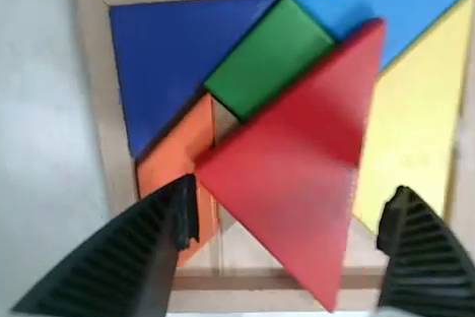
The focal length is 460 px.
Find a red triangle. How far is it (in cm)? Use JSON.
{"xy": [282, 174], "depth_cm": 14.1}
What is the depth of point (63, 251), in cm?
17.2
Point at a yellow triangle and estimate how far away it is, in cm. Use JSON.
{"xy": [417, 92], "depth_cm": 13.7}
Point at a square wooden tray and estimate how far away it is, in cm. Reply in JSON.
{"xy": [238, 278], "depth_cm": 17.0}
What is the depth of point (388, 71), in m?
0.135
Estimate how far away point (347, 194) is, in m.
0.143
